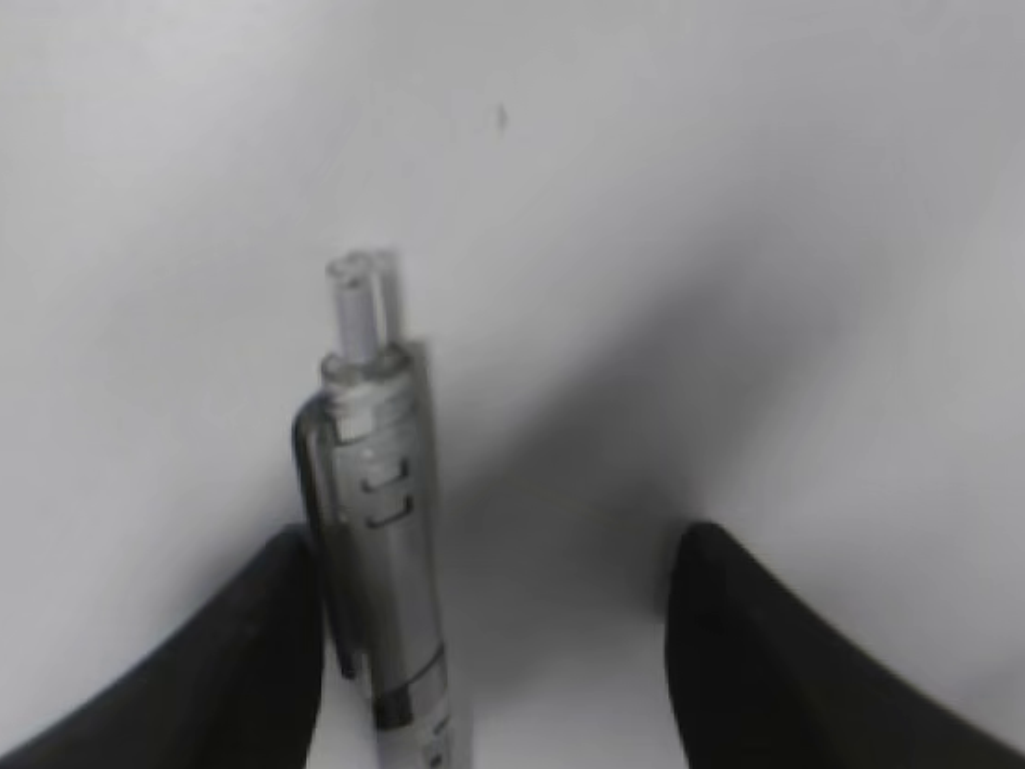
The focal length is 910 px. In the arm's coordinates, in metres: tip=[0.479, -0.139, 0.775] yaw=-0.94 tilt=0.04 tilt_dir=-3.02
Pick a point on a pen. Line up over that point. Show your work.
Pen: at (385, 615)
Where the gripper would land: (498, 591)
Offset right in the image ≈ -0.014 m
Offset up in the image ≈ 0.004 m
Image right, in the arm's axes = (cos(yaw), sin(yaw)) = (cos(-0.94), sin(-0.94)) = (0.590, -0.808)
Image up, in the arm's axes = (-sin(yaw), cos(yaw)) = (0.808, 0.590)
Move = offset right × image right + offset up × image up = -0.014 × (0.590, -0.808) + 0.004 × (0.808, 0.590) = (-0.005, 0.014) m
Goal = tip + move = (0.479, -0.139) + (-0.005, 0.014) = (0.474, -0.125) m
Distance to move = √((-0.005)² + 0.014²) = 0.015 m
Lined up before moving (within 0.02 m)? 0.015 < 0.02, so yes
